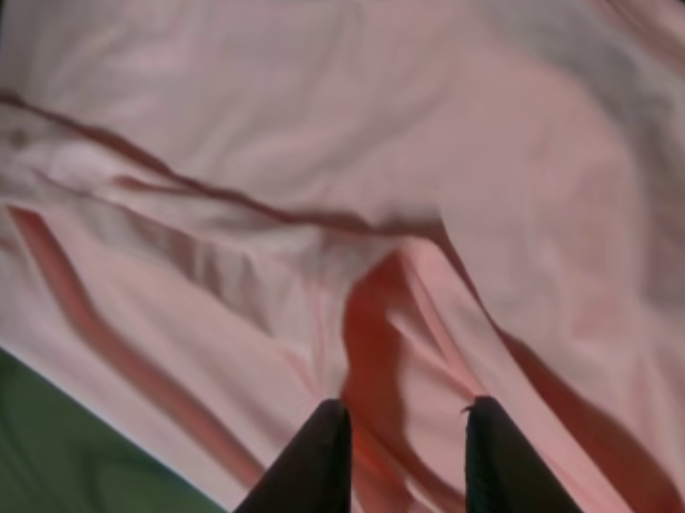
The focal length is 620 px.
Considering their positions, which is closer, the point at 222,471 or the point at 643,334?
the point at 643,334

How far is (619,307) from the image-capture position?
19.7cm

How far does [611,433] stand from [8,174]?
1.263ft

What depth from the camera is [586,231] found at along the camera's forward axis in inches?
8.01

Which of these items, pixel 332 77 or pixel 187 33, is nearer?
pixel 332 77

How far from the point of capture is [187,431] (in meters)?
0.322

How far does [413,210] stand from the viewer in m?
0.244

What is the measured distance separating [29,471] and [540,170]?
37.1cm

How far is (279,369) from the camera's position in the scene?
0.287 m

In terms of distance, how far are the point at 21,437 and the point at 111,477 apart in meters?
0.095

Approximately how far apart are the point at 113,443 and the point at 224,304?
0.133 m

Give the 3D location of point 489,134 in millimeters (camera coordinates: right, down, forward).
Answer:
(55, -45, 224)

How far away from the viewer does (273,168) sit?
289mm

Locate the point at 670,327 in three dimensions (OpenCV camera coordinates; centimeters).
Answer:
(10.4, 2.3, 18.8)

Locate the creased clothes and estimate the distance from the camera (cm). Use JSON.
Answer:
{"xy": [374, 107], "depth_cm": 25.5}

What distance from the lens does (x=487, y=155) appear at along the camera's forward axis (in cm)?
22.5

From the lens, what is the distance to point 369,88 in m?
0.256

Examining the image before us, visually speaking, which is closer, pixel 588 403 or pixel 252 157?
pixel 588 403
